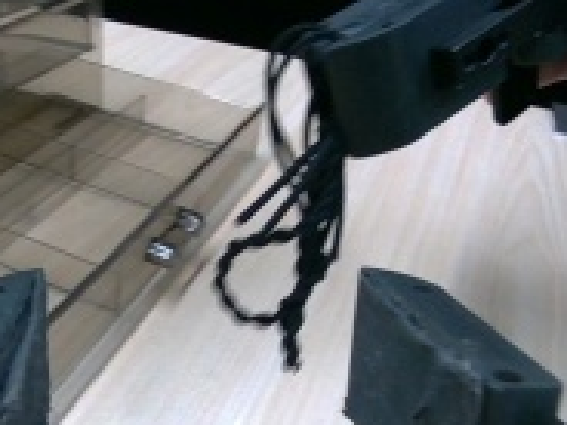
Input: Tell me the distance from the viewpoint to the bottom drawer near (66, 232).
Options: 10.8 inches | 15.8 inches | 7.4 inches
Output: 10.8 inches
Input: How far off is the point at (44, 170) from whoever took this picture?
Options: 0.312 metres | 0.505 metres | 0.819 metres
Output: 0.312 metres
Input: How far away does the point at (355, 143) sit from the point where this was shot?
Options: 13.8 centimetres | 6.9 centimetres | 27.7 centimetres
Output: 13.8 centimetres
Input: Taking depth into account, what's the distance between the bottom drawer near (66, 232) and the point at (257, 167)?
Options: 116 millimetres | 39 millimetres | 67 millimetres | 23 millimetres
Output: 116 millimetres
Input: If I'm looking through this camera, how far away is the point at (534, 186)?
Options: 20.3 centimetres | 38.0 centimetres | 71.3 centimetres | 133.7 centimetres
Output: 38.0 centimetres
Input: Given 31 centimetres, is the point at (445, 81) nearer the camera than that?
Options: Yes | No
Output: Yes
